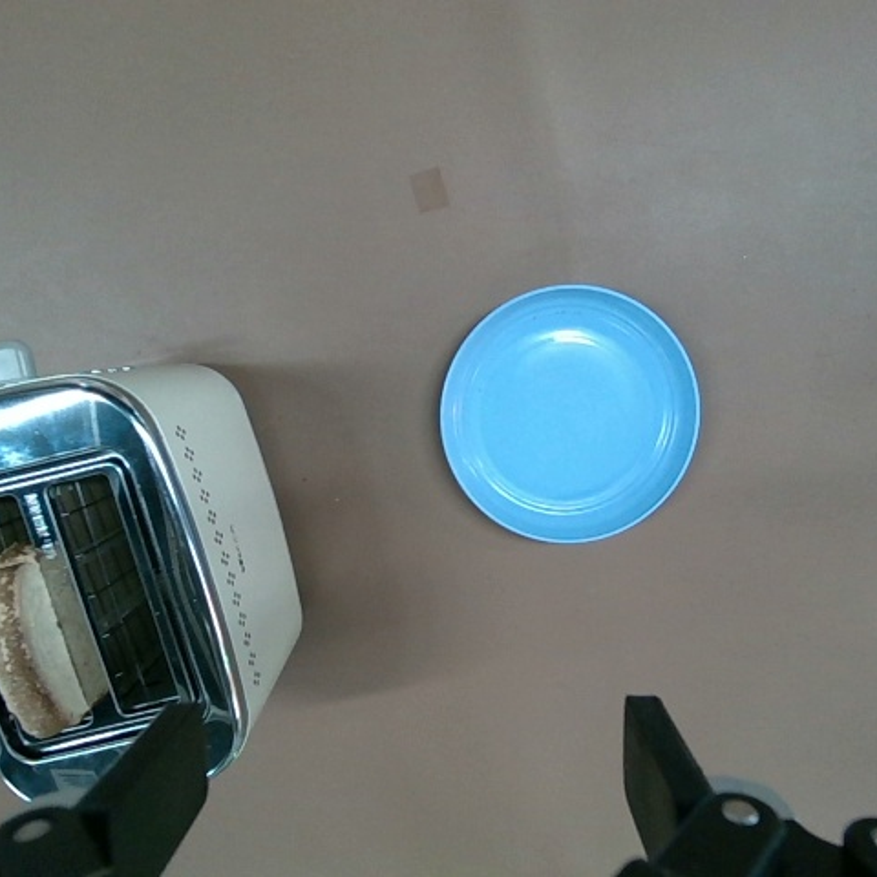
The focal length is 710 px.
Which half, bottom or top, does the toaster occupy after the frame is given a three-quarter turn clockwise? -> Bottom.
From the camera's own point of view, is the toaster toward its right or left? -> Left.
